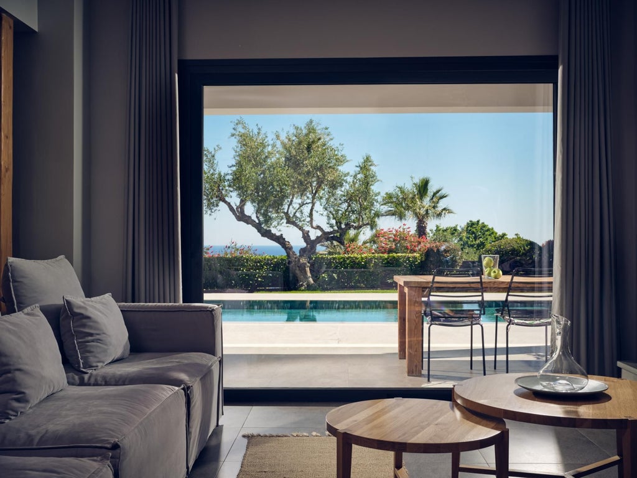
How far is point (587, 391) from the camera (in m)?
2.29
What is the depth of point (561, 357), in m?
2.30
